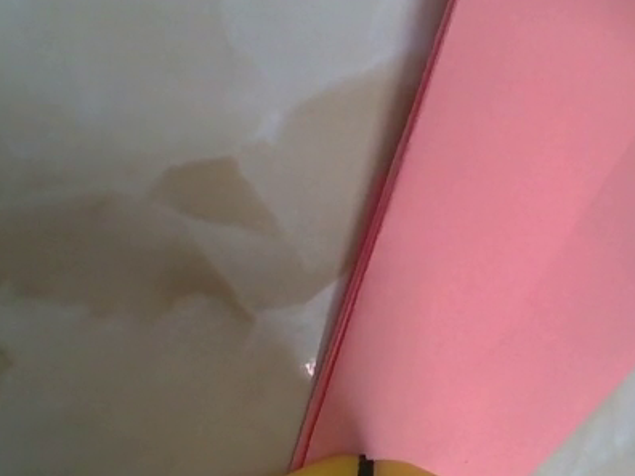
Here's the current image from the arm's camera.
camera to pixel column 101, row 103 distance pls
In mm, please. No need to be exact. Write numbers in words.
Sixty-five millimetres
camera to pixel column 56, row 404 distance pls
In mm, please. No need to be exact. Write numbers in words.
Sixty-nine millimetres
camera to pixel column 486, row 468 distance pls
In mm, please. No need to be exact. Write numbers in words.
One hundred ten millimetres
camera to pixel column 396, row 165 distance pls
In mm, please. No need to be exact. Write numbers in words.
Eighty-six millimetres
camera to pixel column 531, row 383 distance pls
In mm, please. No need to be exact. Write numbers in words.
One hundred eleven millimetres
camera to pixel column 335, row 342 distance pls
In mm, please. No need to be exact. Write numbers in words.
Eighty-seven millimetres
Judge whether pixel column 404, row 82 lies more than 170 millimetres away from the camera.
No
How far is pixel column 101, row 103 located from pixel column 335, row 342, in mm? No need to be exact. Write numbers in words.
Forty-three millimetres
